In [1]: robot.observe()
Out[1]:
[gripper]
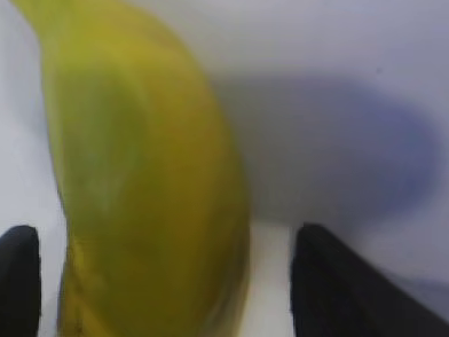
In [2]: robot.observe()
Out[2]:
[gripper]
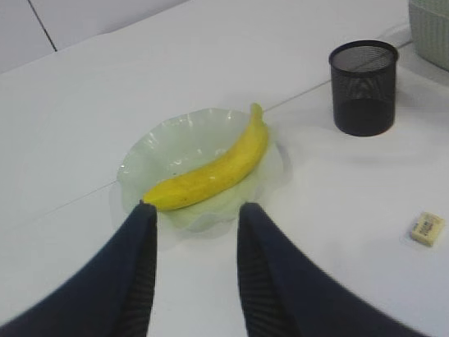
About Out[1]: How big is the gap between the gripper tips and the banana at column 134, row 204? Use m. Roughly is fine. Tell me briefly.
The banana at column 134, row 204 sits 0.03 m from the gripper's fingertips.

